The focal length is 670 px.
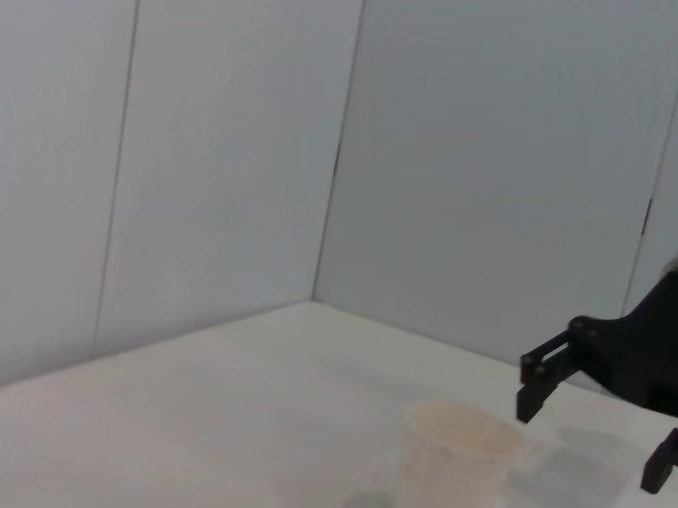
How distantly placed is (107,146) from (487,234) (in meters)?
0.475

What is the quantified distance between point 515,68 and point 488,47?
0.043 m

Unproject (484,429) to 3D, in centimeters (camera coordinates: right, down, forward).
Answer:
(8.9, 10.7, 41.0)

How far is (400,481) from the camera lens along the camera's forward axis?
39.9cm

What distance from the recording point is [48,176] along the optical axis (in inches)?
19.89

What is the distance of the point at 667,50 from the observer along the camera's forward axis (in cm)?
74.2

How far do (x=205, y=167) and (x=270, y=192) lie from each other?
12.8cm

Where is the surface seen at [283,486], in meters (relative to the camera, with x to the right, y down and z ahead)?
(-0.036, 0.153, 0.441)

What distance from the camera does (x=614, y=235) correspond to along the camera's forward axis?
77.9cm

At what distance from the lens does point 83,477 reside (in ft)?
1.314

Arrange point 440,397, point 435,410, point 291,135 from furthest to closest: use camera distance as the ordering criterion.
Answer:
point 291,135
point 440,397
point 435,410

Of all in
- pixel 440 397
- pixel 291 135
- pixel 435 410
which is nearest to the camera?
pixel 435 410

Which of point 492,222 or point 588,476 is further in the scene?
point 492,222

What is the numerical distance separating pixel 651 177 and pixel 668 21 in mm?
170

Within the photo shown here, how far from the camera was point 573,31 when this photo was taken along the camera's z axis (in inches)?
30.59

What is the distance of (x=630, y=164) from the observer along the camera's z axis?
0.765 meters

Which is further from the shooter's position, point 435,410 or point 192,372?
point 192,372

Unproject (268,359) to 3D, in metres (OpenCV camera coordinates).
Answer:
(-0.071, 0.106, 0.673)

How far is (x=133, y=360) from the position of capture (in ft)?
1.945

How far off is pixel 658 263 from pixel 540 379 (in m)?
0.391

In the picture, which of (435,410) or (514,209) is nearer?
(435,410)

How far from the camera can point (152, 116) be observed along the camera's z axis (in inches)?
23.09

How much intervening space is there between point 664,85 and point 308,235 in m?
0.452
